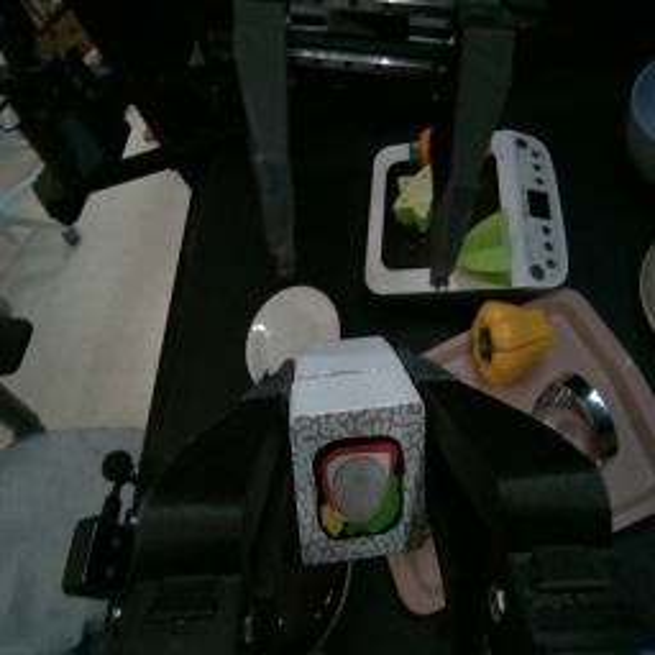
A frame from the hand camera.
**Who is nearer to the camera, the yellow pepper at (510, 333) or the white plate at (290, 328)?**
the yellow pepper

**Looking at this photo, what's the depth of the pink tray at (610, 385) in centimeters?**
32.6 cm

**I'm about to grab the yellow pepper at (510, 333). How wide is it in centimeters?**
6.2 cm

